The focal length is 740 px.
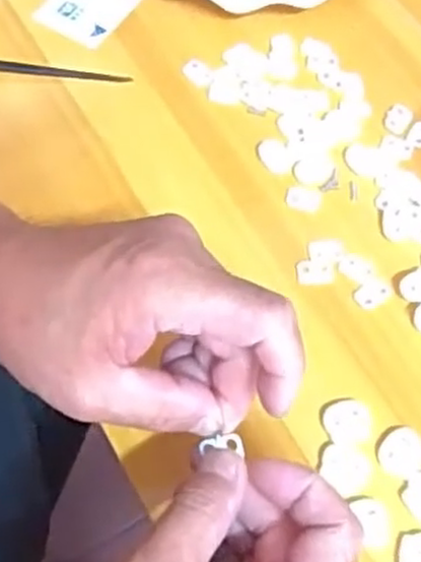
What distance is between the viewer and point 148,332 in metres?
0.276

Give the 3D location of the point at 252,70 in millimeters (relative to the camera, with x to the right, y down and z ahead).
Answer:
(26, -131, 454)

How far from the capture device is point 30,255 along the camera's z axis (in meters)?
0.283

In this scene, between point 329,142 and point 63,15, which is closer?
point 329,142

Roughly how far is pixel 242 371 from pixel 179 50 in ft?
0.812

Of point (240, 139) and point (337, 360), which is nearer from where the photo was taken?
point (337, 360)

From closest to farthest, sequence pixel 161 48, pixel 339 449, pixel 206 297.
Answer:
pixel 206 297 → pixel 339 449 → pixel 161 48

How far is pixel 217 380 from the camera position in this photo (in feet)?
1.004

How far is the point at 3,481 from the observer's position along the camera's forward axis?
453 mm

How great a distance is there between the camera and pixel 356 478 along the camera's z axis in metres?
0.356

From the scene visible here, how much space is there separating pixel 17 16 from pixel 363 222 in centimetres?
26.1

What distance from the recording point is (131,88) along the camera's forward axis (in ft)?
1.486

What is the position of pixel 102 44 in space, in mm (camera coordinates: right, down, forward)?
(-68, -150, 464)

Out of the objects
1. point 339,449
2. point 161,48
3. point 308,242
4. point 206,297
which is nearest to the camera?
point 206,297

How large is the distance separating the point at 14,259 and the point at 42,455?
0.224m

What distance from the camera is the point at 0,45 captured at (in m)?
0.465

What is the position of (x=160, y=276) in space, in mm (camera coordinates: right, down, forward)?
(-17, -2, 267)

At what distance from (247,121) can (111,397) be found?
8.57 inches

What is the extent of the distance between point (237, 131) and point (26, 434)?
0.221m

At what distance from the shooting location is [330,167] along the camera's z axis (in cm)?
42.6

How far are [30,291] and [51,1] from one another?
0.923ft

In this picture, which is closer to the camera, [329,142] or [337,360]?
[337,360]

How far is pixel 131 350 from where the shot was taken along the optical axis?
0.282 metres
